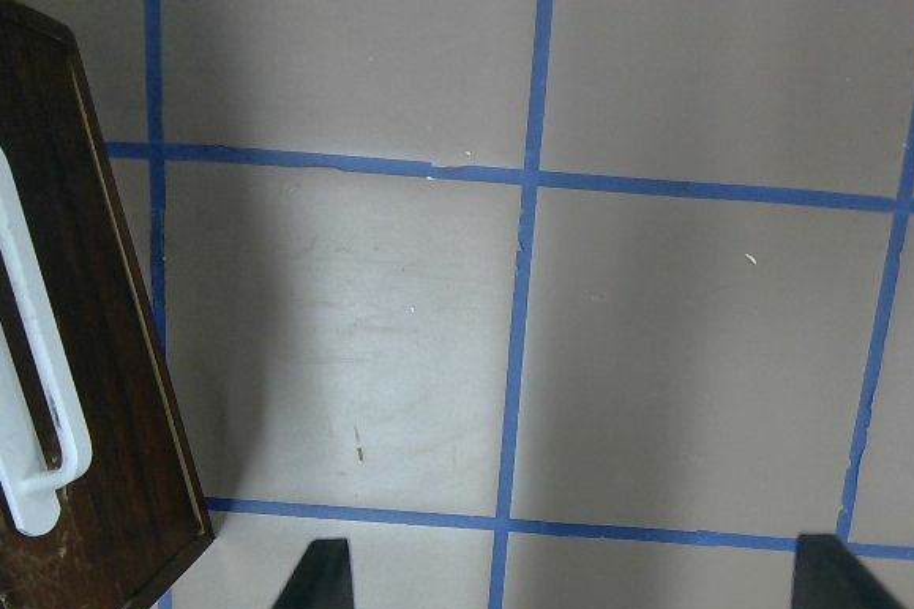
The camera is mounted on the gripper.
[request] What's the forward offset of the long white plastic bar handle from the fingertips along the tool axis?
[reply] 161 millimetres
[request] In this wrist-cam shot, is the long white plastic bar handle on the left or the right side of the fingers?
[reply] left
